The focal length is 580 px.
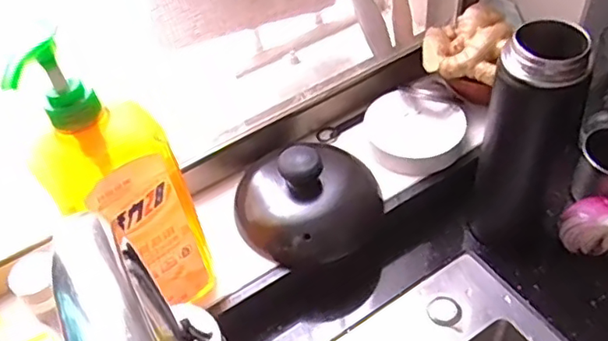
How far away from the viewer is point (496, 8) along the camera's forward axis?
2.190ft

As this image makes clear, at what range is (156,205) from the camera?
0.434 metres

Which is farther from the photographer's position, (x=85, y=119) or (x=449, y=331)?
(x=449, y=331)

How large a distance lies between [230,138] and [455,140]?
0.240 m

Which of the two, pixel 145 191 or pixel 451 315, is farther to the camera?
pixel 451 315

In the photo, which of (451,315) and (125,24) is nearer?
(451,315)

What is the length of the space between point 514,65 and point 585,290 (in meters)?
0.247

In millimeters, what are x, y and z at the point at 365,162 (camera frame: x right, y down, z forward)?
(65, -9, 615)

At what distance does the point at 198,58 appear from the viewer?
809mm

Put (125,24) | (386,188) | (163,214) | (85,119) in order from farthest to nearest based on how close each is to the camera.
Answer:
1. (125,24)
2. (386,188)
3. (163,214)
4. (85,119)

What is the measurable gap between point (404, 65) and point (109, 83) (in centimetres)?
39.5

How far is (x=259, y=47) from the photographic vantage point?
2.689 ft

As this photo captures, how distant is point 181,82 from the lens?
81.3 centimetres

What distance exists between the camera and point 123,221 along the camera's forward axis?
0.423 metres

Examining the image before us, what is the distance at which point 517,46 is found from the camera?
1.463 ft

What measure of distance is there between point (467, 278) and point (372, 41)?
314mm

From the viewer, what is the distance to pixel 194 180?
66.6 cm

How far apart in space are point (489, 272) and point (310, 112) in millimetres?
261

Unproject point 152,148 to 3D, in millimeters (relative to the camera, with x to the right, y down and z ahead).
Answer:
(-110, -16, 419)

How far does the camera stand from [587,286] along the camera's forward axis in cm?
55.7

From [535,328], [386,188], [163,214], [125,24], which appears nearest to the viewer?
[163,214]

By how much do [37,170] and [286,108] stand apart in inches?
12.10

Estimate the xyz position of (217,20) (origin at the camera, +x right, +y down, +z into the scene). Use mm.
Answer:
(-77, -133, 510)
